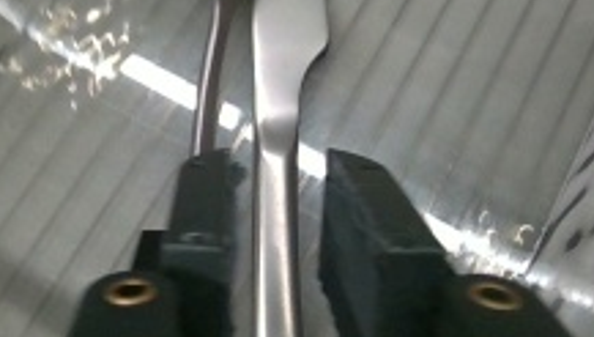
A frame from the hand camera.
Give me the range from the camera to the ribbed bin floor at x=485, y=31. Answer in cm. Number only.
17.5
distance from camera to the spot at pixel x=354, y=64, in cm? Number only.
16.8
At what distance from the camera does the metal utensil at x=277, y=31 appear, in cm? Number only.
16.7
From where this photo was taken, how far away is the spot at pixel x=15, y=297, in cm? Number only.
14.2
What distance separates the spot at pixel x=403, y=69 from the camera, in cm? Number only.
16.9
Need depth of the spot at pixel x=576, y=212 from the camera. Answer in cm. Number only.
15.0
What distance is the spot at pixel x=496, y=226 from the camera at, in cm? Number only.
16.1
